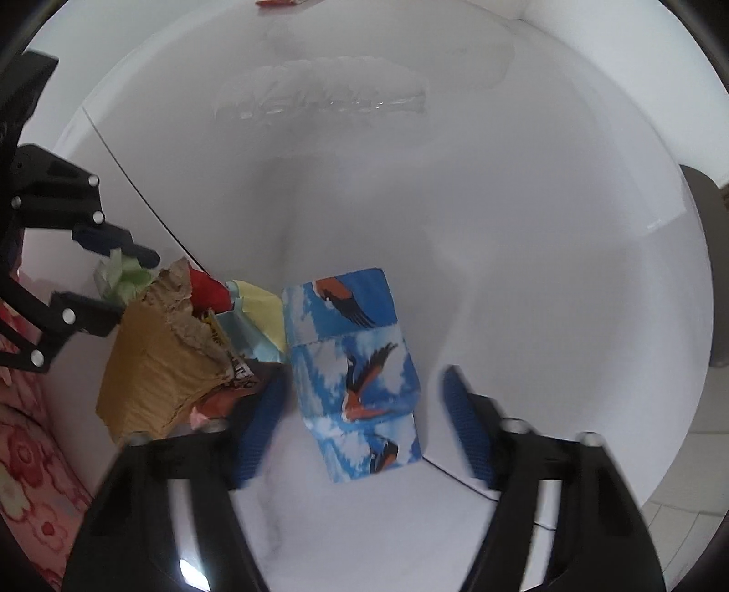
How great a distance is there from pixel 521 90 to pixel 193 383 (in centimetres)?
37.2

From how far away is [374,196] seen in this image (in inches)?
6.45

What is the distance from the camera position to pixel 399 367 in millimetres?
112

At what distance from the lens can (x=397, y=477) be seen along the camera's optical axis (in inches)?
5.14

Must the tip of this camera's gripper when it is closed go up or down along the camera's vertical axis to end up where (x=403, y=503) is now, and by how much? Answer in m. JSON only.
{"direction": "down", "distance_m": 0.078}

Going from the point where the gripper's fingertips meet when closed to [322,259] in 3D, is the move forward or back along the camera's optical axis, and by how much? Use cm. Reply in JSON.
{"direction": "forward", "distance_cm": 2.5}

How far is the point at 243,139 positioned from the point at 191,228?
79mm

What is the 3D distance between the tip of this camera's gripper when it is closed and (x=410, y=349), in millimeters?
30

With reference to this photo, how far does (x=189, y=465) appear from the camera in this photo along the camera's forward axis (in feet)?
0.173

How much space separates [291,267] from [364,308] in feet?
0.174

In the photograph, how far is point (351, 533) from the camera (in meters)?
0.122

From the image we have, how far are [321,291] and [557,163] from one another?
230 millimetres

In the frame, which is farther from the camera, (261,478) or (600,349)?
(600,349)

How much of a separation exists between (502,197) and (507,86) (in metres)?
0.171

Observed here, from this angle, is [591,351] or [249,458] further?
[591,351]

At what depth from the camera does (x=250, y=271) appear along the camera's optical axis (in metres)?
0.151

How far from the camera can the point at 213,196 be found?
160mm

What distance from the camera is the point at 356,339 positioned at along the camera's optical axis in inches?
4.61

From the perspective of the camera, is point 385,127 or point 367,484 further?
point 385,127

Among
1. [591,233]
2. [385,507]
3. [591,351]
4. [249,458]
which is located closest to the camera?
[249,458]

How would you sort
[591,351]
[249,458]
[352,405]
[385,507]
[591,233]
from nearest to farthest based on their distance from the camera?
[249,458] < [352,405] < [385,507] < [591,351] < [591,233]

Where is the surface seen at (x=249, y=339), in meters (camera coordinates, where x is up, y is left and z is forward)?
(-0.017, 0.050, 0.116)

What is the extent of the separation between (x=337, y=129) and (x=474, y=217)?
0.375 ft

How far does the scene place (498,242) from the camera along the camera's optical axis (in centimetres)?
16.2

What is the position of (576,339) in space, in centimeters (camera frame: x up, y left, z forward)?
(-2.7, -14.4, 15.1)

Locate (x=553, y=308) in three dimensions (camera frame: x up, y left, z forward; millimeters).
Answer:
(-6, -124, 154)

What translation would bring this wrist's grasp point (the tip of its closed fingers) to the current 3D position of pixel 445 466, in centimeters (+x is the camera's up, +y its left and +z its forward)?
(-5.6, -4.4, 0.3)
